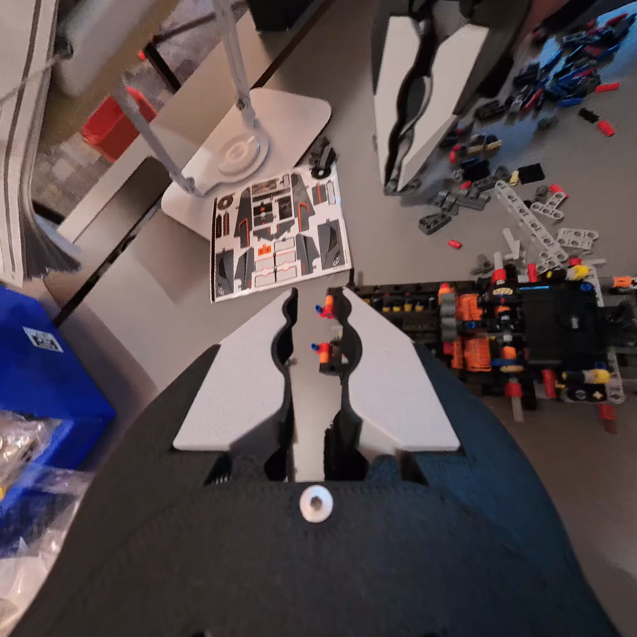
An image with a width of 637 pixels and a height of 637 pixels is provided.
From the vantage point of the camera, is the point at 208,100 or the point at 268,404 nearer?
the point at 268,404

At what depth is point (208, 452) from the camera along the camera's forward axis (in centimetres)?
6.2

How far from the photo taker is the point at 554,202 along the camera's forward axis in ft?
0.704

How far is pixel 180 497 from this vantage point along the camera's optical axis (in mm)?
54

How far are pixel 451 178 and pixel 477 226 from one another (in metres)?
0.057

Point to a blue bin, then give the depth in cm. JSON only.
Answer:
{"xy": [34, 372], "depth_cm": 25.4}

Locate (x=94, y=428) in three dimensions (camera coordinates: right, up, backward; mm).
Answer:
(-220, -108, -262)

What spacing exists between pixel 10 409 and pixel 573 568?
319mm

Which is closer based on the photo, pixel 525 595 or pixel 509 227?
pixel 525 595

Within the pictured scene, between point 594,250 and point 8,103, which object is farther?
point 594,250

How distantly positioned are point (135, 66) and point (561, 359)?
353.1 centimetres

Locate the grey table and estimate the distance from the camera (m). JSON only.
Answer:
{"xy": [396, 241], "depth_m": 0.253}

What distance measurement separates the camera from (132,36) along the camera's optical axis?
19.0 cm

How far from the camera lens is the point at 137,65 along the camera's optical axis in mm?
2312

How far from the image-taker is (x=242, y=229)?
12.31 inches

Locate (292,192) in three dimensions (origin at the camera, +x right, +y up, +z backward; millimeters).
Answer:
(-30, 145, -308)

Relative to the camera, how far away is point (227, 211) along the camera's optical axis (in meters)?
0.325

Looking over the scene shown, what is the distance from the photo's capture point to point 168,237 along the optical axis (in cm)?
35.2

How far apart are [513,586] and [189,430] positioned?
6.7 cm
